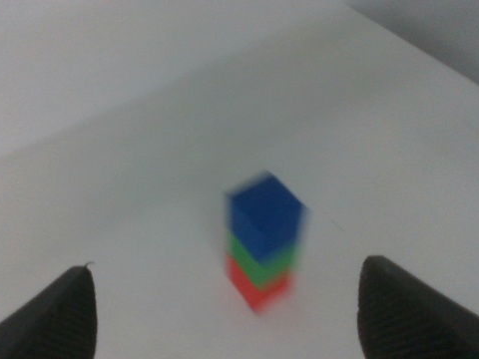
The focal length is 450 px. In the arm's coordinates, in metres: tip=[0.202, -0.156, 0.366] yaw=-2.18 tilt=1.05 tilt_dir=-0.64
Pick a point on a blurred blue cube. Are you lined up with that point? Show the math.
Blurred blue cube: pixel (265, 213)
Going straight down, the gripper lands: below the picture
Offset right in the picture ~ 0.050 m
Offset up in the picture ~ 0.173 m
Picture right, in the arm's axes = (cos(yaw), sin(yaw)) = (cos(-2.18), sin(-2.18)) = (-0.572, -0.820)
Picture up, in the arm's axes = (-sin(yaw), cos(yaw)) = (0.820, -0.572)
Move = offset right * picture right + offset up * picture up = 0.050 * (-0.572, -0.820) + 0.173 * (0.820, -0.572) = (0.113, -0.140) m
New position = tip + move = (0.202, -0.156) + (0.113, -0.140) = (0.315, -0.296) m
Distance to move = sqrt(0.113**2 + (-0.140)**2) = 0.180 m
Lined up (within 0.02 m)? 0.180 >= 0.02, so no
